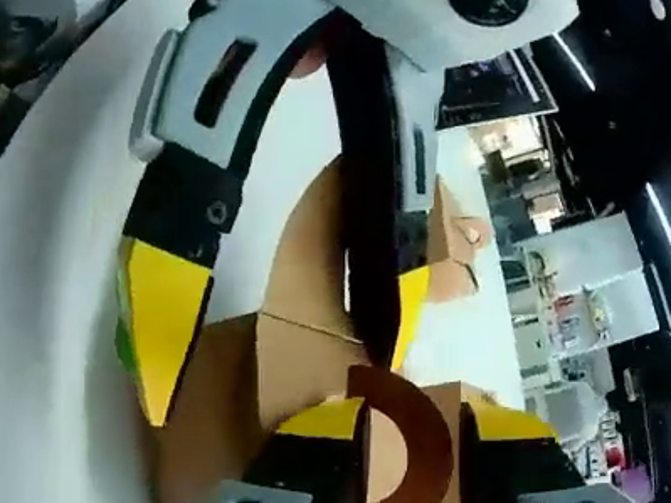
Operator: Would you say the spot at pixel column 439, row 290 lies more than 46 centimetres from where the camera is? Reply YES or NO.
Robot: NO
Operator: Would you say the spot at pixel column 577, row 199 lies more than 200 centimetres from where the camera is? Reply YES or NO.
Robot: YES
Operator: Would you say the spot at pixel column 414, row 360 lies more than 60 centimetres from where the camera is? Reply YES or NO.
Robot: NO
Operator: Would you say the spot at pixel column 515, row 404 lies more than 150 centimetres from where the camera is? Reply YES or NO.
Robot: NO
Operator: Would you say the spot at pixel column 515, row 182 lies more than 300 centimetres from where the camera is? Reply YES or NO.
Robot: YES
